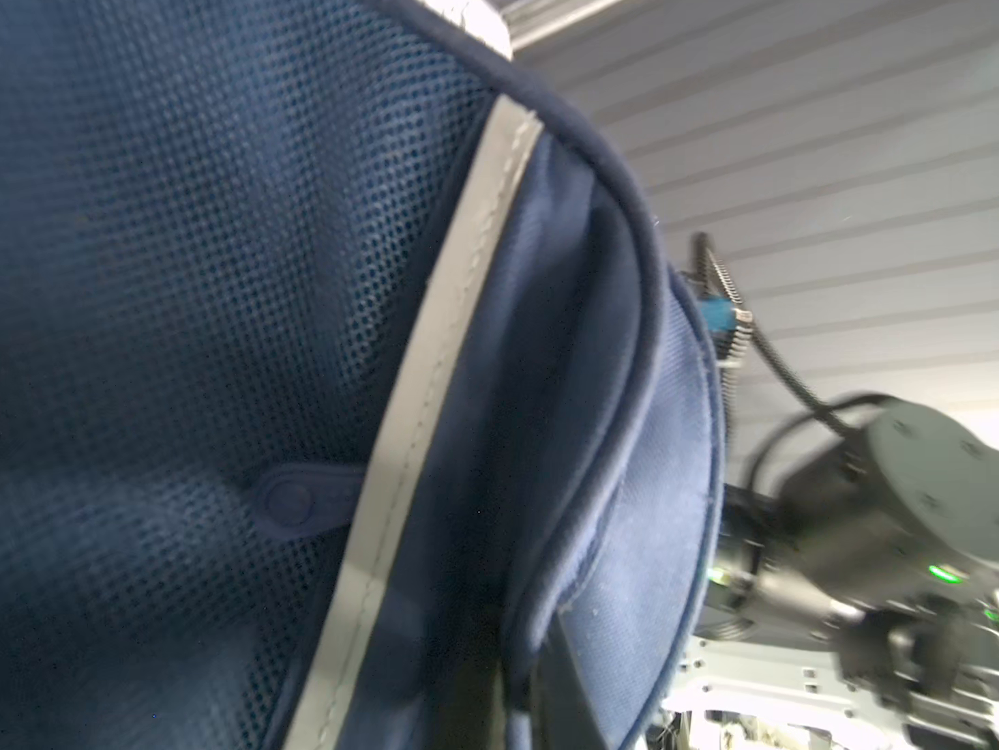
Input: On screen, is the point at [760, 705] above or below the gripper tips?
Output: below
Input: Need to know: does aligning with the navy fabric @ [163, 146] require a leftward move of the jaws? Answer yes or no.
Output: yes
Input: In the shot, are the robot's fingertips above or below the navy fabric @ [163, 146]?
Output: below
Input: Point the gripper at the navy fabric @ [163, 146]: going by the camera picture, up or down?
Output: up
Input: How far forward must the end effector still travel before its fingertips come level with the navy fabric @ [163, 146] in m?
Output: approximately 0.010 m
